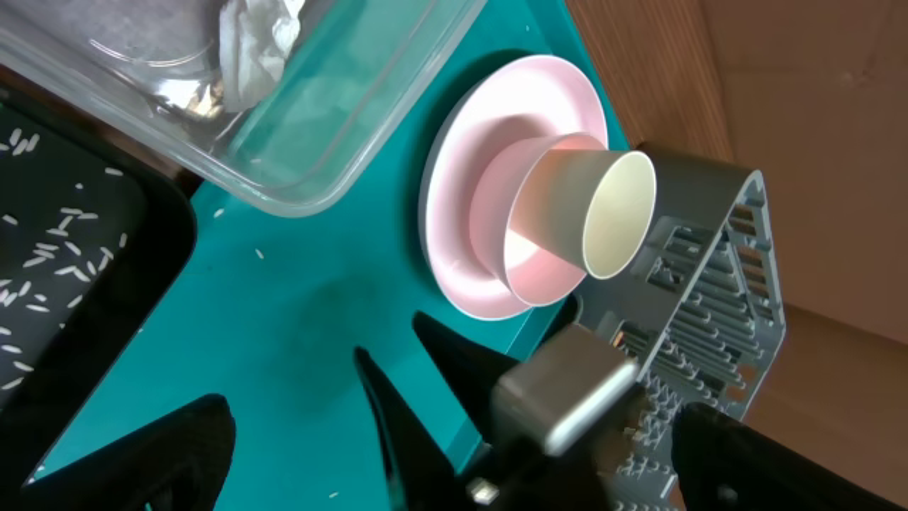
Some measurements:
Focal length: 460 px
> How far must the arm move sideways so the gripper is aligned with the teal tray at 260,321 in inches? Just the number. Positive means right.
-4.1
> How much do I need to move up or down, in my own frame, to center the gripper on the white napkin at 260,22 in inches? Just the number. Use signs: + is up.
3.0
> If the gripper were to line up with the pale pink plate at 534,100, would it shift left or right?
right
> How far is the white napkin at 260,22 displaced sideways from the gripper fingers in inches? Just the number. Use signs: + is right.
-2.8
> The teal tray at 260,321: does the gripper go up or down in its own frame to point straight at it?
down
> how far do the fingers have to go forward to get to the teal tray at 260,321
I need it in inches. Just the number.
5.3
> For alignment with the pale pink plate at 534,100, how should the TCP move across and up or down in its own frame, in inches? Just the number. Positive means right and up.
[2.1, 1.2]
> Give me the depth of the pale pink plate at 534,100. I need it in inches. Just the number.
12.1
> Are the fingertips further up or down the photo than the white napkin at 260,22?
down
